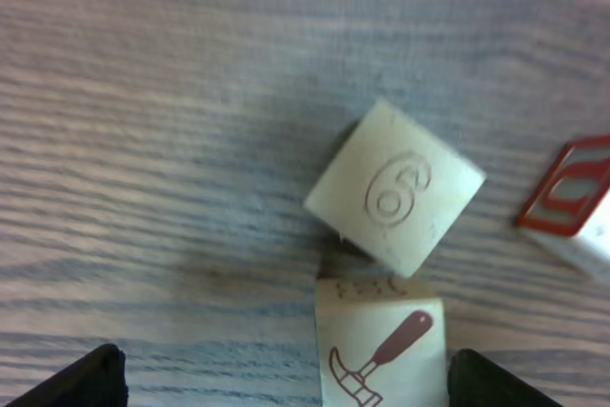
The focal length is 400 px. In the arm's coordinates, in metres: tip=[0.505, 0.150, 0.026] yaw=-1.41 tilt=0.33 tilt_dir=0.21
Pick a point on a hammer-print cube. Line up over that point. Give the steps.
Hammer-print cube: at (380, 327)
Going straight down, the gripper lands at: (298, 323)
Offset right in the picture ~ 0.020 m
Offset up in the picture ~ 0.010 m
Picture right, in the arm's axes = (cos(yaw), sin(yaw)) = (cos(-1.41), sin(-1.41)) = (0.160, -0.987)
Picture up, in the arm's axes = (-sin(yaw), cos(yaw)) = (0.987, 0.160)
Move = offset right * picture right + offset up * picture up = 0.020 * (0.160, -0.987) + 0.010 * (0.987, 0.160) = (0.013, -0.018) m
Target = tip + move = (0.505, 0.150) + (0.013, -0.018) = (0.518, 0.132) m
Distance to move = sqrt(0.013**2 + (-0.018)**2) = 0.022 m
Lined up to begin with (within 0.02 m)? 0.022 >= 0.02, so no
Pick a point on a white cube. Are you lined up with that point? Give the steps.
White cube: at (394, 191)
Going straight down, the gripper lands at: (298, 323)
Offset right in the picture ~ 0.022 m
Offset up in the picture ~ 0.042 m
Picture right, in the arm's axes = (cos(yaw), sin(yaw)) = (cos(-1.41), sin(-1.41)) = (0.160, -0.987)
Picture up, in the arm's axes = (-sin(yaw), cos(yaw)) = (0.987, 0.160)
Move = offset right * picture right + offset up * picture up = 0.022 * (0.160, -0.987) + 0.042 * (0.987, 0.160) = (0.045, -0.015) m
Target = tip + move = (0.505, 0.150) + (0.045, -0.015) = (0.550, 0.135) m
Distance to move = sqrt(0.045**2 + (-0.015)**2) = 0.047 m
Lined up (within 0.02 m)? 0.047 >= 0.02, so no
